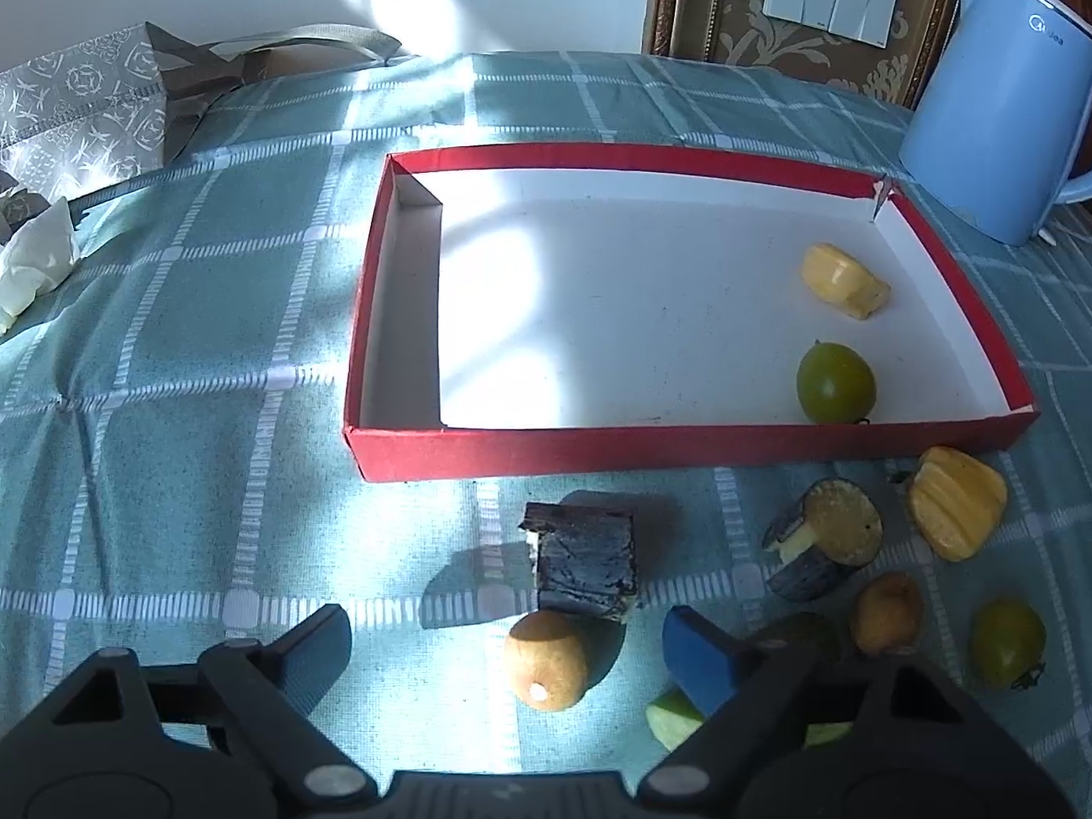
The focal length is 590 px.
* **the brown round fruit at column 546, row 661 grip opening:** 0.9 in
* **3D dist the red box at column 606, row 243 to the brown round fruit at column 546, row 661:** 8.3 in
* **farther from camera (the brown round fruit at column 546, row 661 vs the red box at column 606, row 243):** The red box
